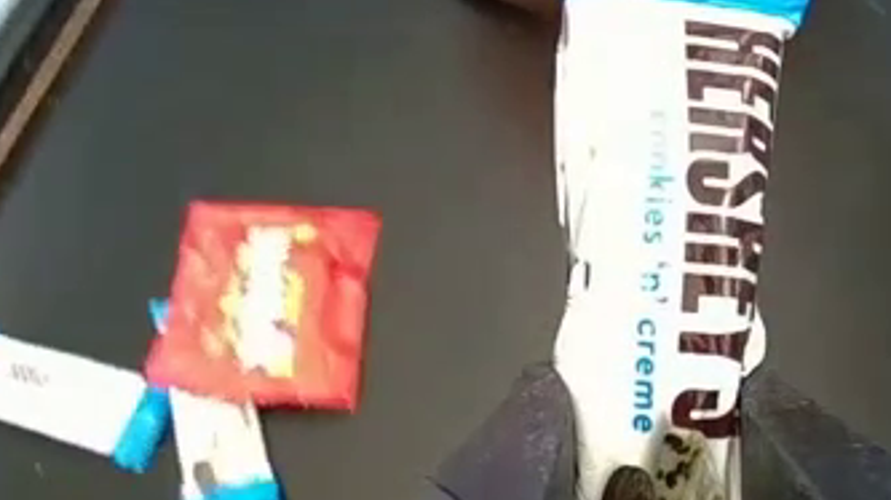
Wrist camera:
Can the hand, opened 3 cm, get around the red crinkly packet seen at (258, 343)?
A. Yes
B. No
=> B
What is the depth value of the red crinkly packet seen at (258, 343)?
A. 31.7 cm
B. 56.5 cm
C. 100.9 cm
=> A
